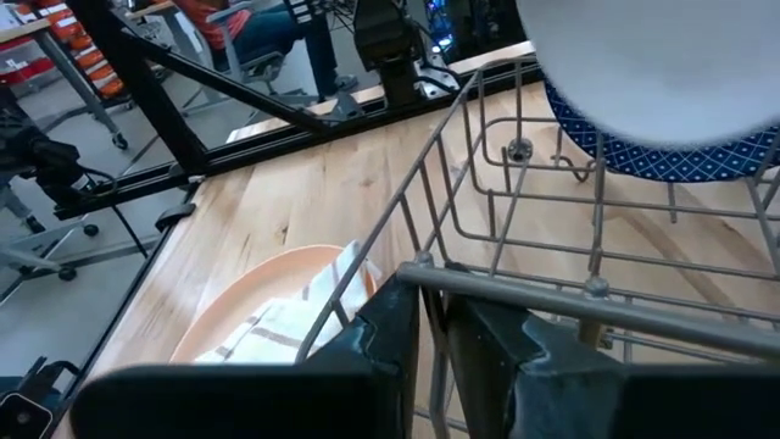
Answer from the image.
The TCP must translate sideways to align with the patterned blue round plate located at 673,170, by 0.183 meters right.
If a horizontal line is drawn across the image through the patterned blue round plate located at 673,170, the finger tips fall below it.
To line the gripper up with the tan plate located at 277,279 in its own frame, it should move 0.123 meters left and 0.143 meters down.
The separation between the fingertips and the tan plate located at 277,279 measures 0.316 meters.
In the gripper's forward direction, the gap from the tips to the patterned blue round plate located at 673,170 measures 0.166 meters.
